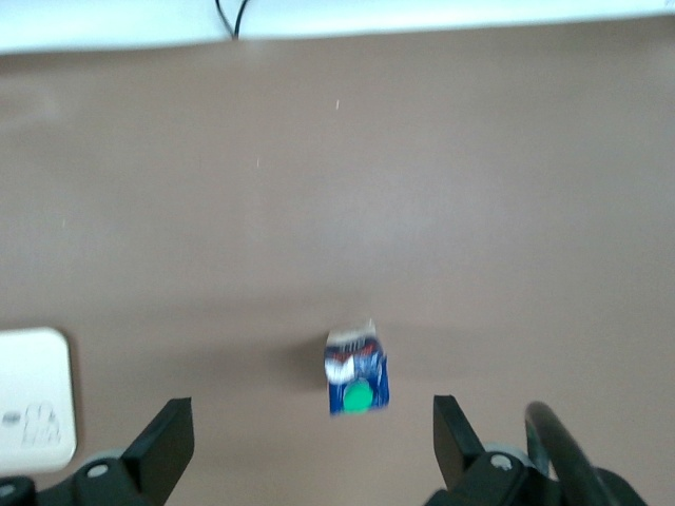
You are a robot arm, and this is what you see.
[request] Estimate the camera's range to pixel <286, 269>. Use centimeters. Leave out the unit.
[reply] 65.1
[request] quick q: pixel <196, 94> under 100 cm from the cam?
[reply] Yes
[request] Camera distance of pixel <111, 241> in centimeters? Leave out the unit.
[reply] 64.9
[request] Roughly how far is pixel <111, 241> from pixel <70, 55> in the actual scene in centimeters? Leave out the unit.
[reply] 30.3
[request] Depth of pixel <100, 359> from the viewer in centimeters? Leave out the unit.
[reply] 65.3
